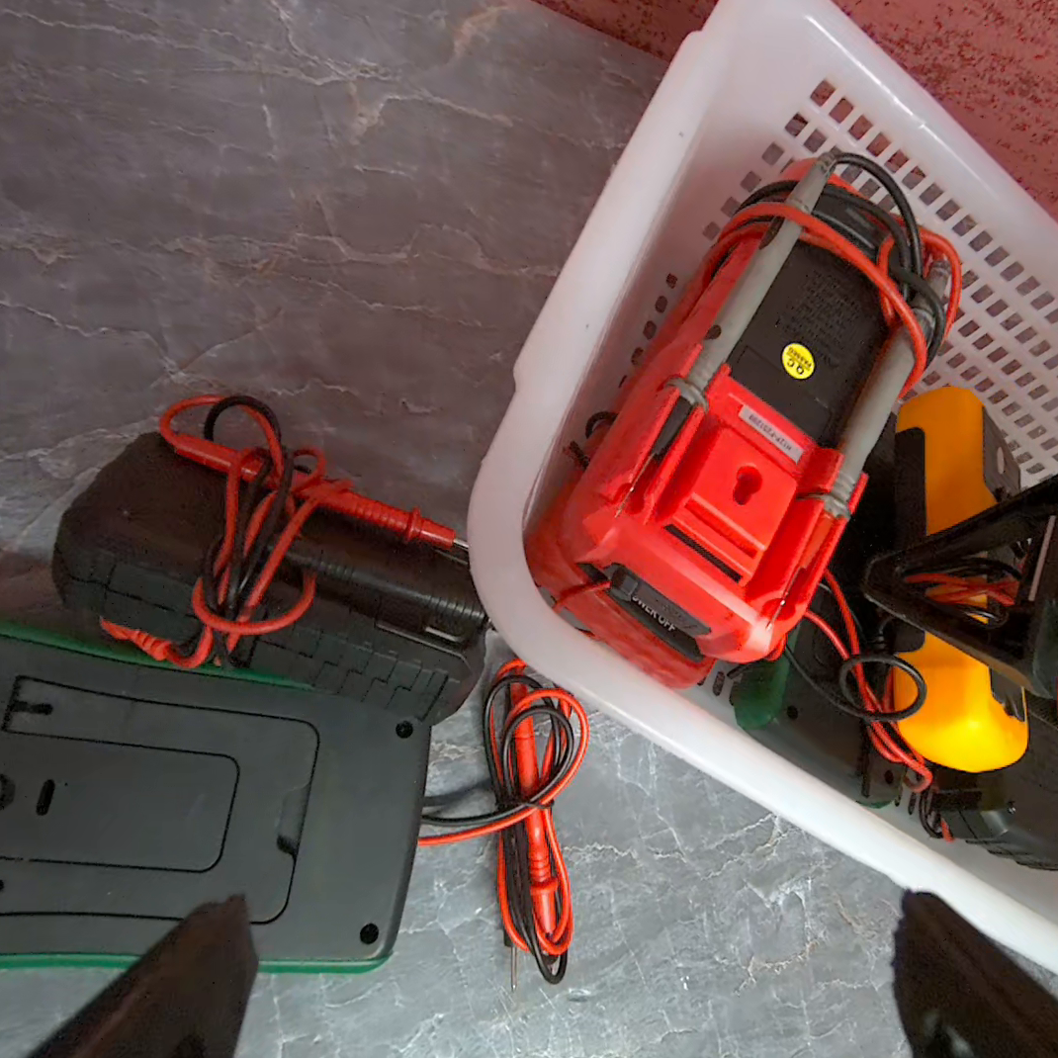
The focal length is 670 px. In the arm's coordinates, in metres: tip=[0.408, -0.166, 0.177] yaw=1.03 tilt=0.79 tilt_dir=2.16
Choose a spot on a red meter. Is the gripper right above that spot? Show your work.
Red meter: pixel (734, 456)
Where the gripper would land: (407, 817)
Gap right in the picture ≈ 0.081 m
Gap up in the picture ≈ 0.101 m
Picture right, in the arm's axes = (cos(yaw), sin(yaw)) = (cos(1.03), sin(1.03)) = (0.515, 0.857)
Picture up, in the arm's axes = (-sin(yaw), cos(yaw)) = (-0.857, 0.515)
Move = gap right × picture right + gap up × picture up = 0.081 × (0.515, 0.857) + 0.101 × (-0.857, 0.515) = (-0.045, 0.121) m
Goal = tip + move = (0.408, -0.166) + (-0.045, 0.121) = (0.363, -0.045) m
Length of the move = √((-0.045)² + 0.121²) = 0.129 m
Lined up (within 0.02 m)? 0.129 ≥ 0.02, so no
